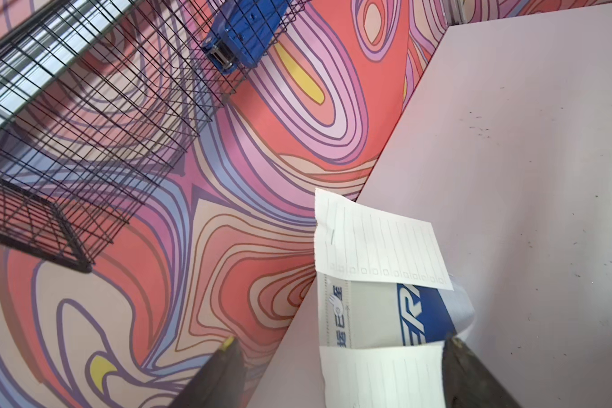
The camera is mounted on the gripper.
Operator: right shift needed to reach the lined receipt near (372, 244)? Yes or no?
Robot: Yes
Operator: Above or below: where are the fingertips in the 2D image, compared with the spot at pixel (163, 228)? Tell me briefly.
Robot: The fingertips appear below the spot at pixel (163, 228) in the 2D image.
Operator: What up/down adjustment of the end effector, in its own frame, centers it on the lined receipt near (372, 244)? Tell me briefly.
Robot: It's 3.1 inches down.
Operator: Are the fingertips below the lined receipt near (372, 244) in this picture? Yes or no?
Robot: Yes.
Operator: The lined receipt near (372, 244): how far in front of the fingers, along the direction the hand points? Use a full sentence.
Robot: The axial distance from the jaws to the lined receipt near (372, 244) is 6.0 inches.
